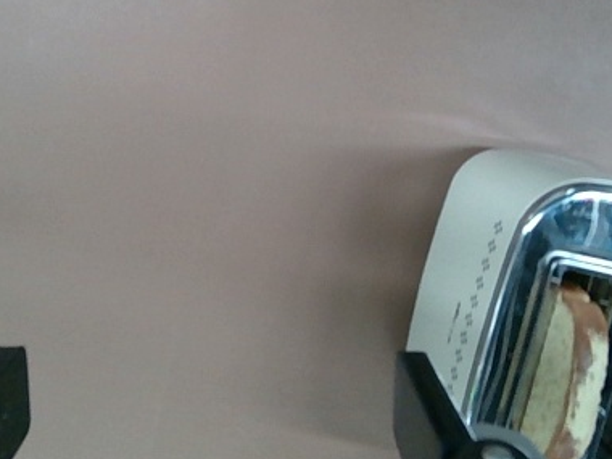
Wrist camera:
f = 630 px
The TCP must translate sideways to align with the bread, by 18.1 cm right.
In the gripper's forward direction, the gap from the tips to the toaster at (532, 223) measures 21.3 cm.
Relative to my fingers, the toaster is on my right.
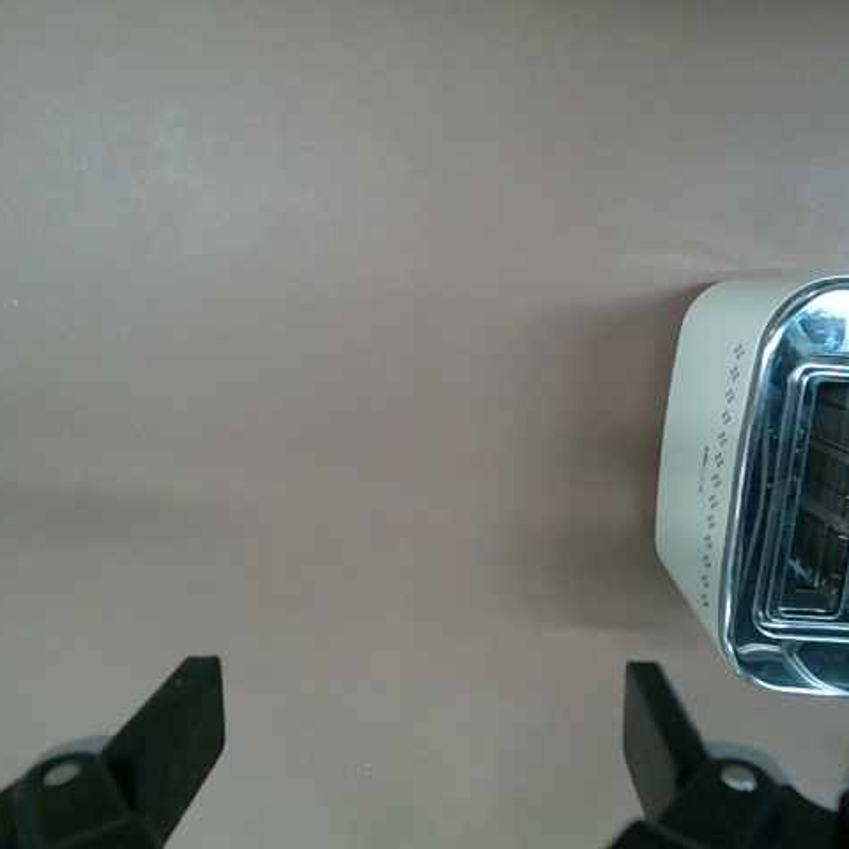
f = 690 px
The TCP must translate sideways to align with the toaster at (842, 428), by 22.4 cm right.
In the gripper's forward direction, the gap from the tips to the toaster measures 22.9 cm.
